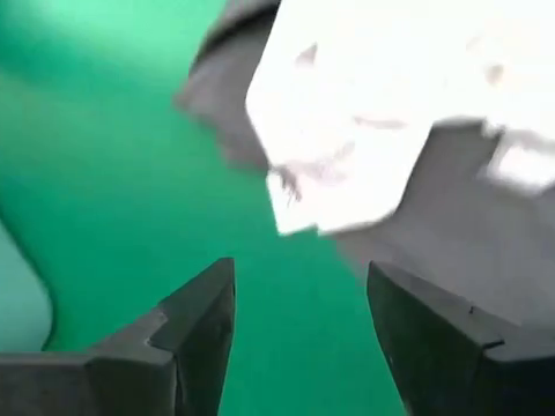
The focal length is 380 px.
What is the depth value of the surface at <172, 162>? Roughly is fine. Around 0.34 meters.
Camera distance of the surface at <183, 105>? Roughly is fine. Around 0.30 meters.
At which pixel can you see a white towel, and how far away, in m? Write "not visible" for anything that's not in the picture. <436, 104>, 0.18 meters
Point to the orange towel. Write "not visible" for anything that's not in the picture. not visible
